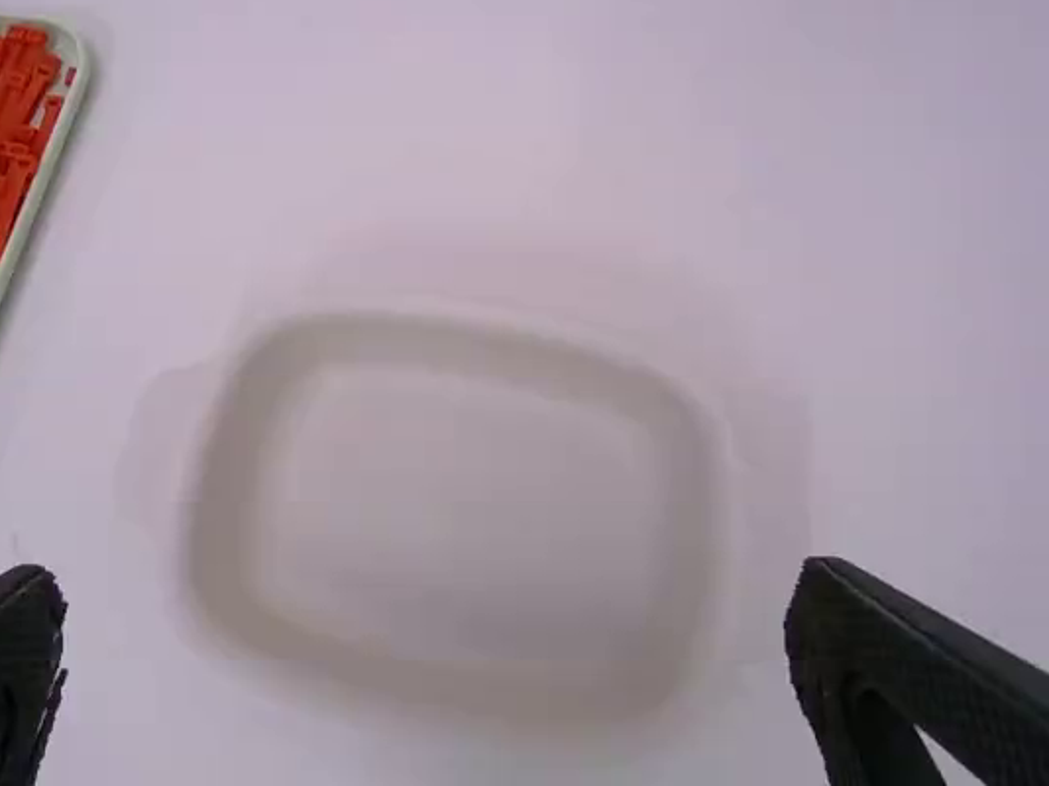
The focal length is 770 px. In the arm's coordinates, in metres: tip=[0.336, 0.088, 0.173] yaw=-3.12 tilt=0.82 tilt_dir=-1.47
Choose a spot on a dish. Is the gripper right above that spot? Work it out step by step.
Dish: at (452, 502)
Going straight down, the gripper lands at: (477, 616)
Offset right in the picture ≈ -0.008 m
Offset up in the picture ≈ 0.041 m
Picture right, in the arm's axes = (cos(yaw), sin(yaw)) = (cos(-3.12), sin(-3.12)) = (-1.000, -0.022)
Picture up, in the arm's axes = (-sin(yaw), cos(yaw)) = (0.022, -1.000)
Move = offset right * picture right + offset up * picture up = -0.008 * (-1.000, -0.022) + 0.041 * (0.022, -1.000) = (0.009, -0.041) m
Goal = tip + move = (0.336, 0.088) + (0.009, -0.041) = (0.345, 0.047) m
Length of the move = sqrt(0.009^2 + (-0.041)^2) = 0.042 m
Lined up (within 0.02 m)? 0.042 >= 0.02, so no
